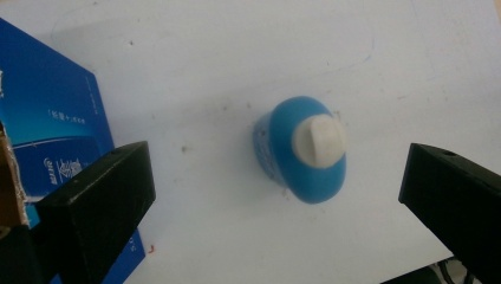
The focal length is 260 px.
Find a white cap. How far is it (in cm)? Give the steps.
Pixel: (319, 137)
Edges: (293, 140), (345, 140)
Size in pixels = 345 - 293 = 52 px
True size ~ 3.1 cm
Depth = focal length * true size / size in pixels = 260 * 3.1 / 52 = 15.5 cm
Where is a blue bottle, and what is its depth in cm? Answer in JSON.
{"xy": [298, 135], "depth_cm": 15.7}
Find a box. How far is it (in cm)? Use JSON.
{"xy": [54, 129], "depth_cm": 22.1}
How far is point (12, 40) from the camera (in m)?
0.200
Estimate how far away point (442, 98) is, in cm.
36.6
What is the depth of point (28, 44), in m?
0.218
